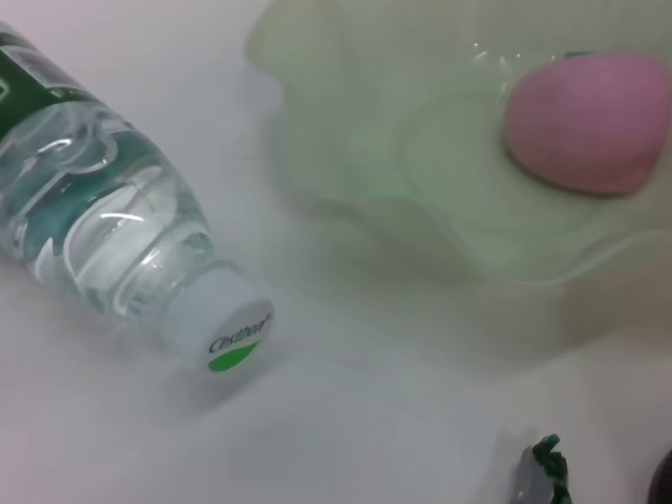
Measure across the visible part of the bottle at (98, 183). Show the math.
Real size ≈ 5.8 cm
Edges: (27, 269), (141, 133)
Size in pixels = sqrt((141 - 27)^2 + (269 - 133)^2) = 177 px
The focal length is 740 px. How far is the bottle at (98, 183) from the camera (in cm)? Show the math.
Depth = focal length * real size / size in pixels = 740 * 5.8 / 177 = 24.2 cm
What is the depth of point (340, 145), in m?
0.322
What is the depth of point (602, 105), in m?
0.282
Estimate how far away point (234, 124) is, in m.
0.339
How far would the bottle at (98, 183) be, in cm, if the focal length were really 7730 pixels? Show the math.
Depth = focal length * real size / size in pixels = 7730 * 5.8 / 177 = 253.3 cm
